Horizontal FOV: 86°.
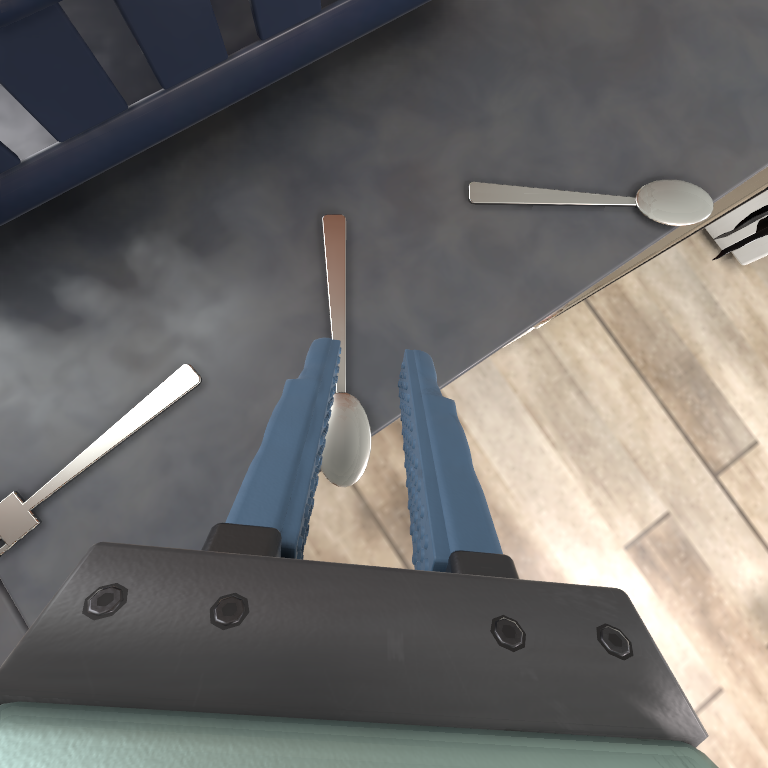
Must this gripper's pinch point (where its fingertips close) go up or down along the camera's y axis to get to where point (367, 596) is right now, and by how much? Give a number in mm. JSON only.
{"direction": "down", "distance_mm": 38}

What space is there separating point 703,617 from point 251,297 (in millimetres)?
1507

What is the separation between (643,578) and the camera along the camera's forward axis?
1154 mm

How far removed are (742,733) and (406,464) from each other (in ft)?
5.50

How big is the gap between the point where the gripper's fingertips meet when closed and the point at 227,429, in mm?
124

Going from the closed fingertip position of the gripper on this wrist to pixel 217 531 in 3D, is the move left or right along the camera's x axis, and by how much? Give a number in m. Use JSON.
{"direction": "left", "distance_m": 0.024}

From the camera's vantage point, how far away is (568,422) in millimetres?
1197

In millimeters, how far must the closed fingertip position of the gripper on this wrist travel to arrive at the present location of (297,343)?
103

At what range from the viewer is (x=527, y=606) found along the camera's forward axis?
0.194ft

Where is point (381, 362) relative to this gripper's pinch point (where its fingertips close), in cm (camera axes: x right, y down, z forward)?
(0.4, -0.5, 9.1)

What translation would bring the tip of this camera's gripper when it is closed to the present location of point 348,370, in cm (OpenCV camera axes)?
(-1.7, 0.0, 8.9)

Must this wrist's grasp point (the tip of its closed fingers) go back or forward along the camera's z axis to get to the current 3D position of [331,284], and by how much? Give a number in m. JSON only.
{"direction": "forward", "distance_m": 0.093}

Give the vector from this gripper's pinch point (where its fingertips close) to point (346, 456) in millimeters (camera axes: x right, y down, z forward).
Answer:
(-17, 52, 75)

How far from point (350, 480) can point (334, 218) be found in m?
0.17

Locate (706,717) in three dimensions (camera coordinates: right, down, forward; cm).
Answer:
(88.0, 91.0, 111.6)

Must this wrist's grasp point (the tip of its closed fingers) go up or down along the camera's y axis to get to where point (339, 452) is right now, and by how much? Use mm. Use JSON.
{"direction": "down", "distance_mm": 49}

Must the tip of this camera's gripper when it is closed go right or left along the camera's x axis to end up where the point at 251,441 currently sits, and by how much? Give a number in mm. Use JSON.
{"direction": "left", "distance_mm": 75}

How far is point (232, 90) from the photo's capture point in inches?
9.50

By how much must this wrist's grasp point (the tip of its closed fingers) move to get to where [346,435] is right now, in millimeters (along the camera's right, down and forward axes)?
(-17, 40, 77)

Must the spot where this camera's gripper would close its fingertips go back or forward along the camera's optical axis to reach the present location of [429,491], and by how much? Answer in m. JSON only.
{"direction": "back", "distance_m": 0.075}
